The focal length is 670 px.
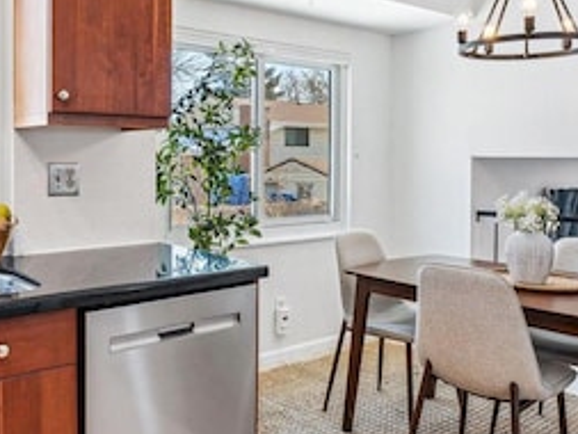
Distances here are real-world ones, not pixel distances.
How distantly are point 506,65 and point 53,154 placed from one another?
3180 millimetres

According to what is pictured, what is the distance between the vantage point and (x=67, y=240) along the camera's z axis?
2.42m

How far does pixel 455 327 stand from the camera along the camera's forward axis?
2.47 m

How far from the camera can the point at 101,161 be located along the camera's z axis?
8.22 ft

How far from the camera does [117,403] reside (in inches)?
69.5

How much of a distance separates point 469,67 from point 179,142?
227 centimetres

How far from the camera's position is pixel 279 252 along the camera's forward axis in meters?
4.15

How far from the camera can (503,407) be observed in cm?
354

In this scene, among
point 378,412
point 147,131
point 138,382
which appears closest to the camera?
point 138,382

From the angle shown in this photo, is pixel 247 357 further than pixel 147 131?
No

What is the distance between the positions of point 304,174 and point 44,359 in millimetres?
3006

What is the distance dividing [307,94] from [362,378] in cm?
181

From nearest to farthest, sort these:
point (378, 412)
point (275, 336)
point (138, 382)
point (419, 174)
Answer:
point (138, 382) → point (378, 412) → point (275, 336) → point (419, 174)

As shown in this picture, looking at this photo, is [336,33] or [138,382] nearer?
[138,382]

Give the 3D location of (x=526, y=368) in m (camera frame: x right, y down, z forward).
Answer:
(0.75, 0.49, 2.37)

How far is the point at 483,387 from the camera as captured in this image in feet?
8.15

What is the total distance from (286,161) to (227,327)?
240cm

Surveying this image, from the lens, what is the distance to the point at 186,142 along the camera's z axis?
134 inches

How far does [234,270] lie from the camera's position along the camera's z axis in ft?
6.66

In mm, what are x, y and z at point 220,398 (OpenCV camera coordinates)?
(-220, 547, 2030)

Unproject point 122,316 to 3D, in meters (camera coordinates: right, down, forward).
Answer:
(-0.46, 0.27, 1.76)

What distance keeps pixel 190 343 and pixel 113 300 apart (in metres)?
0.30

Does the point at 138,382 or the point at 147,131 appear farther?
the point at 147,131
